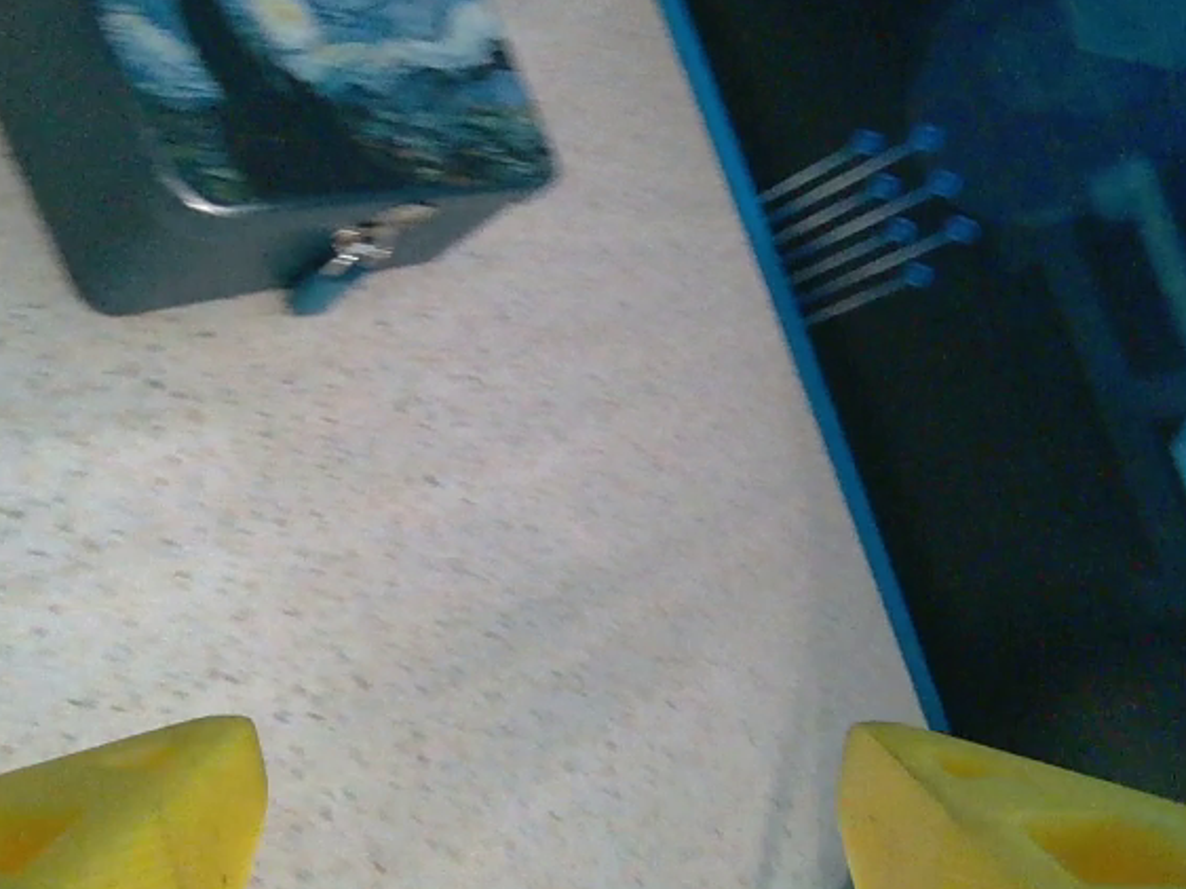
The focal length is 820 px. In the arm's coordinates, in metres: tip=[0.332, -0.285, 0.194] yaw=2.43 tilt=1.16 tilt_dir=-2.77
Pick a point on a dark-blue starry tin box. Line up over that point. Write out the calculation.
Dark-blue starry tin box: at (285, 104)
Going straight down, the gripper lands at: (34, 816)
Error right in the image ~ -0.006 m (as if seen from straight overhead; perspective puts the point's pixel right of the landing spot)
Error up in the image ~ 0.186 m
Image right, in the arm's axes = (cos(yaw), sin(yaw)) = (cos(2.43), sin(2.43)) = (-0.757, 0.653)
Image up, in the arm's axes = (-sin(yaw), cos(yaw)) = (-0.653, -0.757)
Move = error right * image right + error up * image up = -0.006 * (-0.757, 0.653) + 0.186 * (-0.653, -0.757) = (-0.117, -0.145) m
New position = tip + move = (0.332, -0.285) + (-0.117, -0.145) = (0.215, -0.430) m
Distance to move = sqrt((-0.117)**2 + (-0.145)**2) = 0.186 m
Lined up to begin with (within 0.02 m)? 0.186 >= 0.02, so no
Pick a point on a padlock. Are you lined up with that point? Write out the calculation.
Padlock: at (353, 256)
Going straight down, the gripper lands at: (34, 816)
Error right in the image ~ 0.043 m
Error up in the image ~ 0.181 m
Image right, in the arm's axes = (cos(yaw), sin(yaw)) = (cos(2.43), sin(2.43)) = (-0.757, 0.653)
Image up, in the arm's axes = (-sin(yaw), cos(yaw)) = (-0.653, -0.757)
Move = error right * image right + error up * image up = 0.043 * (-0.757, 0.653) + 0.181 * (-0.653, -0.757) = (-0.151, -0.109) m
New position = tip + move = (0.332, -0.285) + (-0.151, -0.109) = (0.181, -0.394) m
Distance to move = sqrt((-0.151)**2 + (-0.109)**2) = 0.186 m
Lined up (within 0.02 m)? 0.186 >= 0.02, so no
